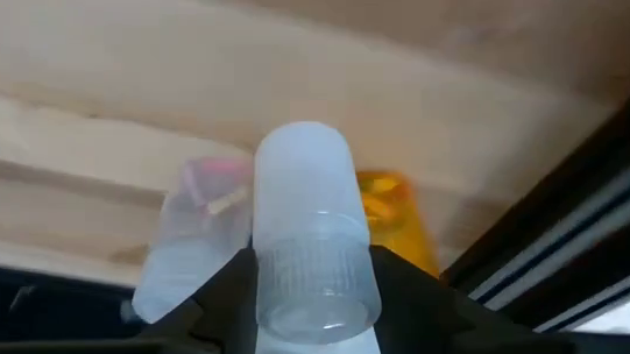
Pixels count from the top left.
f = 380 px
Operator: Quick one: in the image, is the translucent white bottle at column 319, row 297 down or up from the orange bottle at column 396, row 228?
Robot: Down.
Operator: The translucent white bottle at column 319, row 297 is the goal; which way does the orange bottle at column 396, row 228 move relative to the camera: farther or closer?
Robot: Closer.
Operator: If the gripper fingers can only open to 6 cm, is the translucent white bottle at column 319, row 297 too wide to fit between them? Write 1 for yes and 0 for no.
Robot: 0
